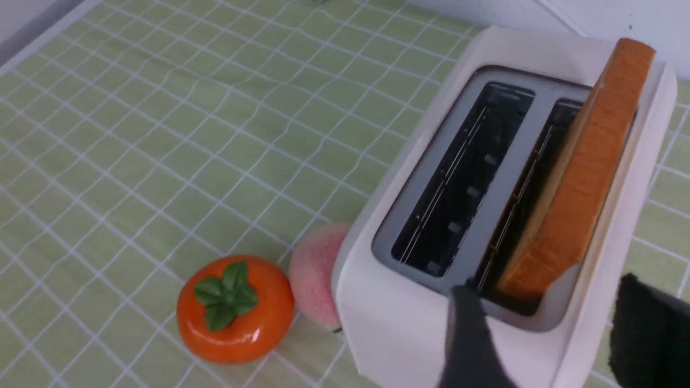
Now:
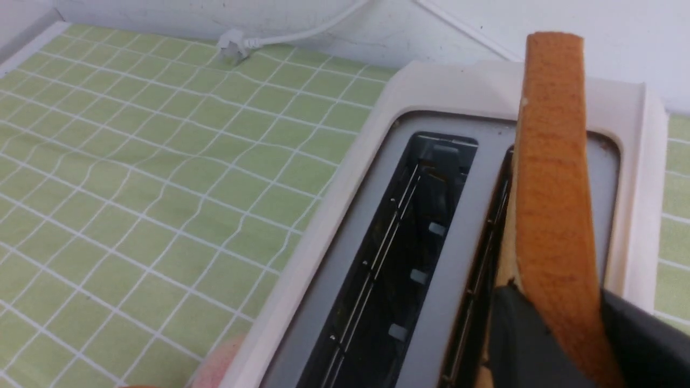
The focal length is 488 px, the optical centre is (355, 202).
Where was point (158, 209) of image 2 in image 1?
[253, 126]
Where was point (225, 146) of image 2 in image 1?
[309, 77]
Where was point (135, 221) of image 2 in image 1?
[234, 134]
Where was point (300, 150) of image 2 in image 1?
[375, 87]
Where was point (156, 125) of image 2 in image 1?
[249, 53]
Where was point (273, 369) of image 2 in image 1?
[379, 231]
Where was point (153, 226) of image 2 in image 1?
[248, 139]
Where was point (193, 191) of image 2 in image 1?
[281, 113]
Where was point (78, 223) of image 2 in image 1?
[185, 130]
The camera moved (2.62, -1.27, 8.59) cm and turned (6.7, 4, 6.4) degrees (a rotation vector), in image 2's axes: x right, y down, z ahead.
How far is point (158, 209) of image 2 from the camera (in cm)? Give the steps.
In image 1: (253, 126)
Lens distortion: small
Corrected for the turn = (253, 126) rotated by (-6.7, -4, -6.4) degrees = (213, 197)
Parallax in x = 213 - 158 = 55 px
Pixels from centre = 213 - 355 = -142 px
Depth = (focal length * move right - pixels from centre * move ahead) / parallax = (488 * 2.62 - (-142) * 8.59) / 55 = (1278.56 - (-1219.78)) / 55 = 2498.34 / 55 = 45.4 cm
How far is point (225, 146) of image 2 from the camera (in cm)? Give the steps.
In image 1: (309, 77)
Lens distortion: small
Corrected for the turn = (309, 77) rotated by (-6.7, -4, -6.4) degrees = (265, 143)
Parallax in x = 265 - 225 = 40 px
Pixels from centre = 265 - 355 = -90 px
Depth = (focal length * move right - pixels from centre * move ahead) / parallax = (488 * 2.62 - (-90) * 8.59) / 40 = (1278.56 - (-773.1)) / 40 = 2051.66 / 40 = 51.3 cm
